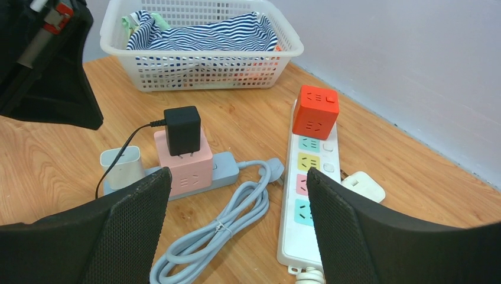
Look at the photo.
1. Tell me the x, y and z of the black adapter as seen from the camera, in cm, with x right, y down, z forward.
(-6.5, -1.7, 25.6)
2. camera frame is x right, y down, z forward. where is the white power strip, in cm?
(9.8, 1.9, 39.9)
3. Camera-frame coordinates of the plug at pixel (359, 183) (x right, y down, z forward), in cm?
(17.1, 6.5, 38.9)
